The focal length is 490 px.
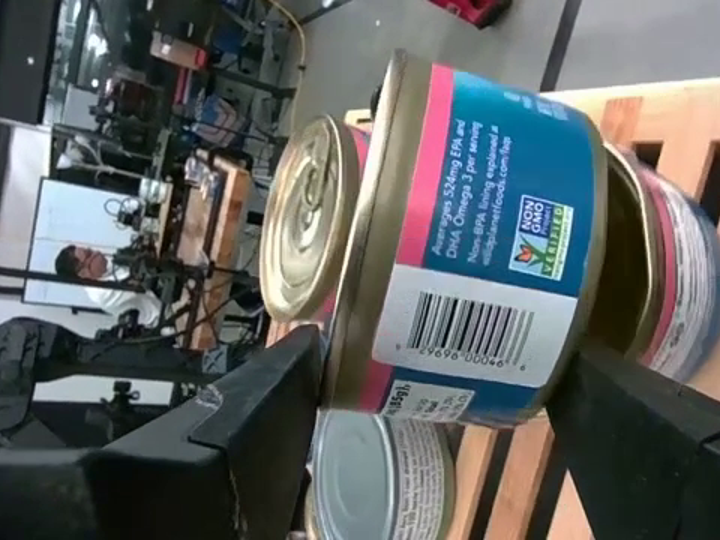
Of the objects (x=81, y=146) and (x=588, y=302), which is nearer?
(x=588, y=302)

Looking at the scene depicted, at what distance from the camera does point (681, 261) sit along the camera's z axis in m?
0.112

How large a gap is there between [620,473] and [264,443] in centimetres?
5.4

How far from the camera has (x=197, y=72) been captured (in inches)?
151.45

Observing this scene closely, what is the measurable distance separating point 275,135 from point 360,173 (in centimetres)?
414.8

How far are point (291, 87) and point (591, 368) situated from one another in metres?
4.275

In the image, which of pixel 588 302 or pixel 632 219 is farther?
pixel 632 219

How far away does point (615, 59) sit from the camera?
138.3 cm

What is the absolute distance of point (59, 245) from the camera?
356.3cm

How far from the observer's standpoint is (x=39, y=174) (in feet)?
12.088

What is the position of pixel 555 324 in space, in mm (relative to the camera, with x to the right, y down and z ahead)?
(35, 10, 85)

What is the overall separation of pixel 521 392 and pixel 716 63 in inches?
56.25

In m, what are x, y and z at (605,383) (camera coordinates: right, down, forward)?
(0.039, 0.018, 0.076)

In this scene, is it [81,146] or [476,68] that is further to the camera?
[81,146]

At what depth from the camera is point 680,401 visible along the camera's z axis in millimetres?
67

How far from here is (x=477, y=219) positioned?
81 millimetres

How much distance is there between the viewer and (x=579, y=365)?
8.5cm

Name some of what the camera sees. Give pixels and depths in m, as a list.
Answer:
- gold lid [309, 293]: 0.181 m
